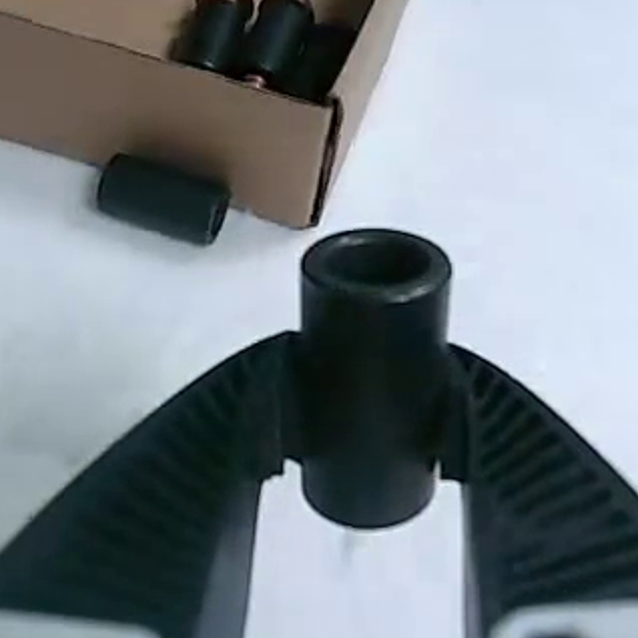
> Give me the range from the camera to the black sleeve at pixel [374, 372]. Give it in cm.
12.0 centimetres
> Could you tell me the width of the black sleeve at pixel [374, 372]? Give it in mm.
23 millimetres
